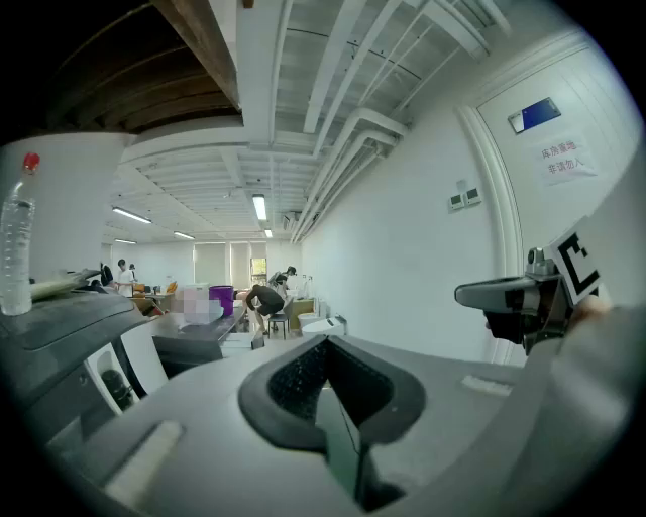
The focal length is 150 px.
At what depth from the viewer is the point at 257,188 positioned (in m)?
2.14

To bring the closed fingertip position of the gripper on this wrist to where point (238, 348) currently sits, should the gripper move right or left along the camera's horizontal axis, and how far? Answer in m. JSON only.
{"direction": "left", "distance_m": 0.370}

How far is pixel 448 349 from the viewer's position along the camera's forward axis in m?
0.74

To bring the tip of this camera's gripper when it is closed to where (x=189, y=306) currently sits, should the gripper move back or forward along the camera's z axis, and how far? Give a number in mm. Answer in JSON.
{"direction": "forward", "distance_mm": 501}

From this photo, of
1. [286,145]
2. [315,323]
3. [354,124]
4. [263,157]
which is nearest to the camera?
[354,124]

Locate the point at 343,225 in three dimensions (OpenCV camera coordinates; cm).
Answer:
(30.2, -54.1, 231.0)

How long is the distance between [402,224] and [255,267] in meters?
3.99

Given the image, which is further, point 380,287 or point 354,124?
point 380,287

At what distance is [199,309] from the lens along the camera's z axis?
2.065 feet

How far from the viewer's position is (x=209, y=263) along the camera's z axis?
3.87m

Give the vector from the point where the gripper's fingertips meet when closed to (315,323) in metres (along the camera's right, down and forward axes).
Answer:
(-0.150, 0.973, 2.254)

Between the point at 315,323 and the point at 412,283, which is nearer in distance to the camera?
the point at 412,283

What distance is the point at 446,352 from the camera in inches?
29.47

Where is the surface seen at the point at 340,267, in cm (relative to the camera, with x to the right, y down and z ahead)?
(26.6, 10.6, 244.0)

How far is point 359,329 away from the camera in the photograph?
1.86 metres

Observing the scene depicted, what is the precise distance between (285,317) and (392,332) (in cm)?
193.3

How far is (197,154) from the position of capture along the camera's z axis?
136.2cm

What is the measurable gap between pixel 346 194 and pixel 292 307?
7.332ft

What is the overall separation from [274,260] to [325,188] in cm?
303.1

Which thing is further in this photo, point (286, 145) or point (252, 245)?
point (252, 245)

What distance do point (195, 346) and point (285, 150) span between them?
5.412ft

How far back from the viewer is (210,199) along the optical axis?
258.5 centimetres

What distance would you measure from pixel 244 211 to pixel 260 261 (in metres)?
1.48

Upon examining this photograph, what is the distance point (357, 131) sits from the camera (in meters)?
1.08

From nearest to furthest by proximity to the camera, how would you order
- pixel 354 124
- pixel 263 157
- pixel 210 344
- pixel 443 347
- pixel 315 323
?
pixel 210 344
pixel 443 347
pixel 354 124
pixel 263 157
pixel 315 323

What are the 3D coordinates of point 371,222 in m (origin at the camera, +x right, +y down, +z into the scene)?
(0.525, -0.418, 1.607)

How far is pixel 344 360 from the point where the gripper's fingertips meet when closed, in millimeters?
28
